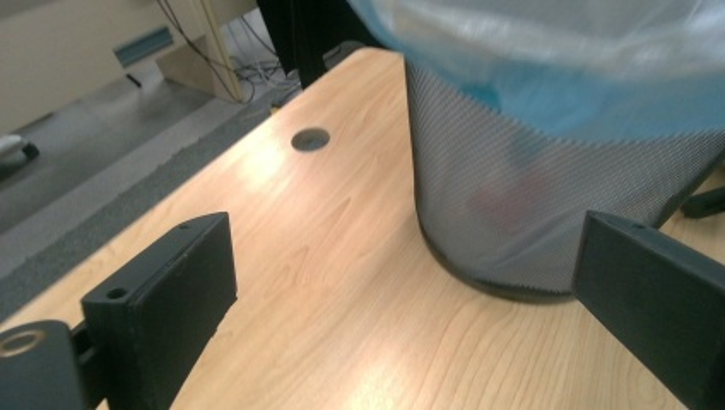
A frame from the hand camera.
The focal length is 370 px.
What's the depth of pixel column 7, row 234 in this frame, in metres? Approximately 1.268 m.
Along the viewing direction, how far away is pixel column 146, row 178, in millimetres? Depth: 1407 mm.
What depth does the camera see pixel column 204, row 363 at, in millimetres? Around 288 mm.
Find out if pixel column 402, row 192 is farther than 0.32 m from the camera Yes
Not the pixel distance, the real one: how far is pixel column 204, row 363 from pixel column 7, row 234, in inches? Roughly 57.9 in.
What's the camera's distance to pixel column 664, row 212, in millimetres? 210 mm from the camera.
